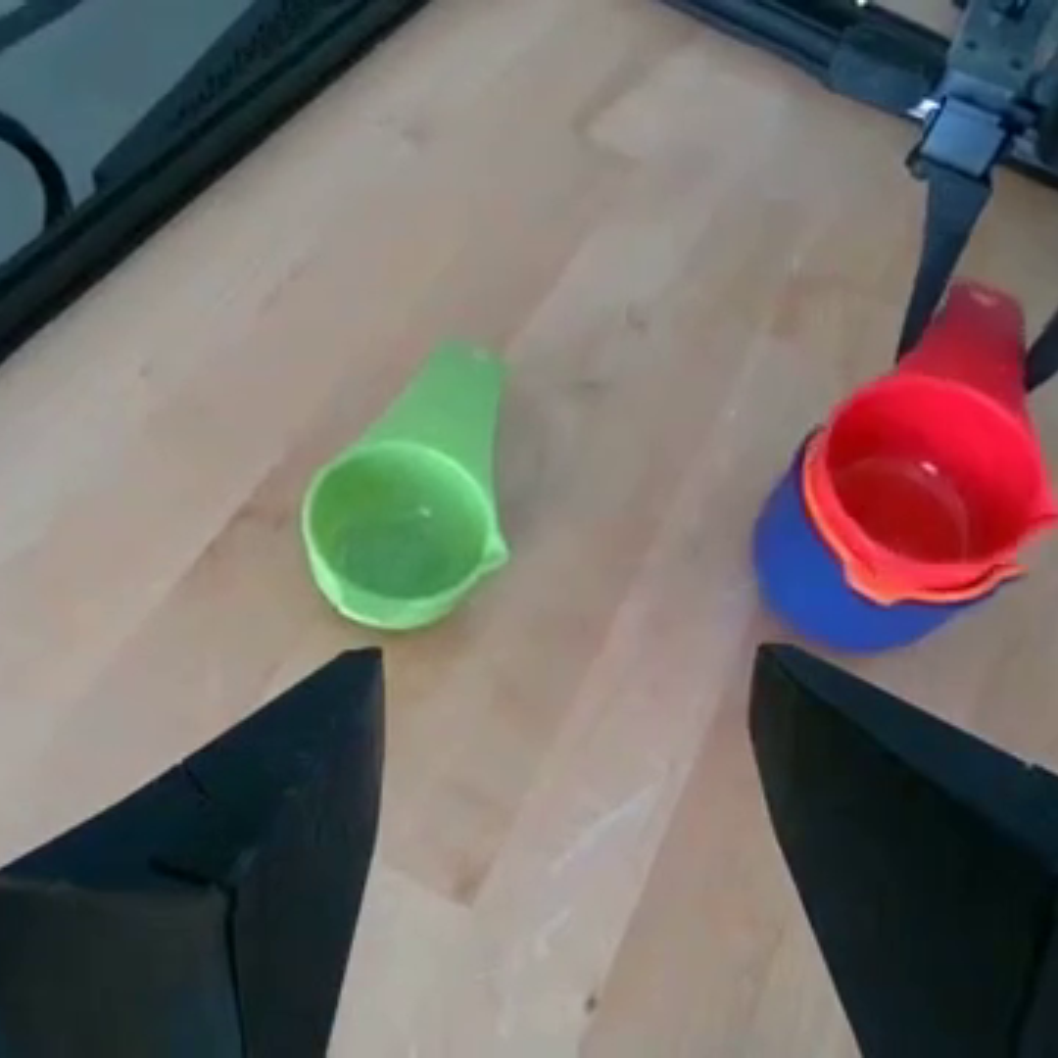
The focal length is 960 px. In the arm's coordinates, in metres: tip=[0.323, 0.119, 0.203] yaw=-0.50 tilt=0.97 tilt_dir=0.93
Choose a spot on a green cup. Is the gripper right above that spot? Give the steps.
Green cup: pixel (401, 524)
Where the gripper would land: (384, 1007)
Error right in the image ≈ -0.005 m
Error up in the image ≈ 0.163 m
Image right, in the arm's axes = (cos(yaw), sin(yaw)) = (cos(-0.50), sin(-0.50)) = (0.878, -0.479)
Image up, in the arm's axes = (-sin(yaw), cos(yaw)) = (0.479, 0.878)
Move = error right · image right + error up · image up = -0.005 · (0.878, -0.479) + 0.163 · (0.479, 0.878) = (0.074, 0.146) m
Target = tip + move = (0.323, 0.119) + (0.074, 0.146) = (0.397, 0.265) m
Distance to move = √(0.074² + 0.146²) = 0.164 m
Lined up (within 0.02 m)? 0.164 ≥ 0.02, so no
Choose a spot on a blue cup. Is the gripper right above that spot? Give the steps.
Blue cup: pixel (833, 615)
Where the gripper would land: (384, 1007)
Error right in the image ≈ 0.148 m
Error up in the image ≈ 0.123 m
Image right, in the arm's axes = (cos(yaw), sin(yaw)) = (cos(-0.50), sin(-0.50)) = (0.878, -0.479)
Image up, in the arm's axes = (-sin(yaw), cos(yaw)) = (0.479, 0.878)
Move = error right · image right + error up · image up = 0.148 · (0.878, -0.479) + 0.123 · (0.479, 0.878) = (0.189, 0.037) m
Target = tip + move = (0.323, 0.119) + (0.189, 0.037) = (0.512, 0.156) m
Distance to move = √(0.189² + 0.037²) = 0.193 m
Lined up (within 0.02 m)? 0.193 ≥ 0.02, so no
